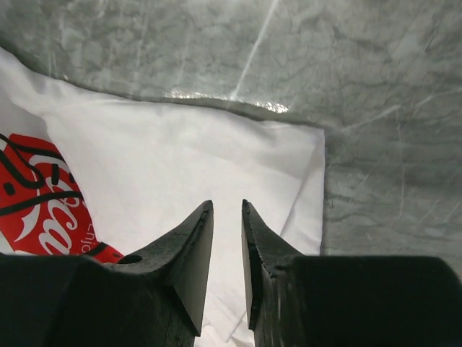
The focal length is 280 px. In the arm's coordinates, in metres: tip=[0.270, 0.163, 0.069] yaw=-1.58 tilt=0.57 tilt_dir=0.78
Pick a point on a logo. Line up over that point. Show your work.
Logo: at (45, 220)
Spot straight below the gripper: (262, 164)
Gap right in the picture ≈ -0.202 m
Gap up in the picture ≈ -0.081 m
Picture right, in the arm's axes = (cos(yaw), sin(yaw)) = (cos(-1.58), sin(-1.58)) = (-0.009, -1.000)
Picture up, in the arm's axes = (-sin(yaw), cos(yaw)) = (1.000, -0.009)
Move = gap right × picture right + gap up × picture up = -0.202 × (-0.009, -1.000) + (-0.081) × (1.000, -0.009) = (-0.079, 0.203) m
Goal = tip + move = (0.270, 0.163) + (-0.079, 0.203) = (0.191, 0.366) m
Length of the move = √((-0.079)² + 0.203²) = 0.218 m
Lined up already (within 0.02 m)? 0.218 ≥ 0.02, so no
